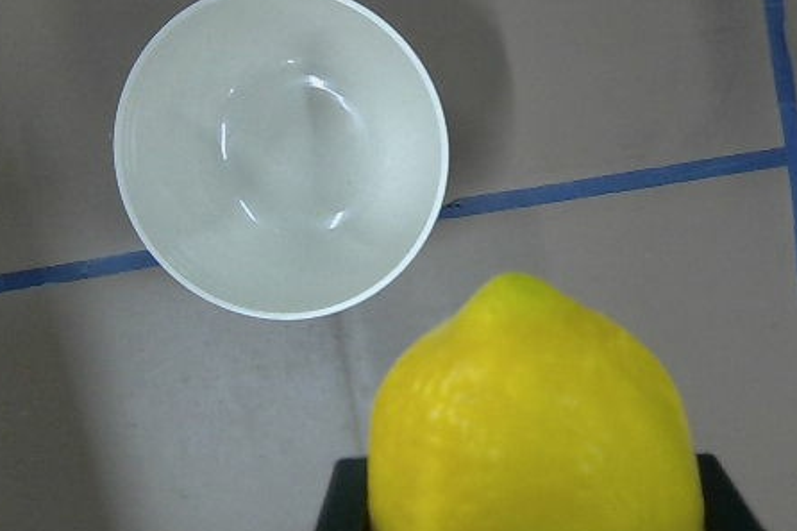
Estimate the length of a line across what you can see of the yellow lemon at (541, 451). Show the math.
Physical size ≈ 5.4 cm
Edge pixels: (370, 451), (692, 451)
Size in the image = 692 - 370 = 322 px
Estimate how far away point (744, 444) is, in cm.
44.9
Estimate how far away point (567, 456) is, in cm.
12.8
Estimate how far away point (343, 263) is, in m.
0.417
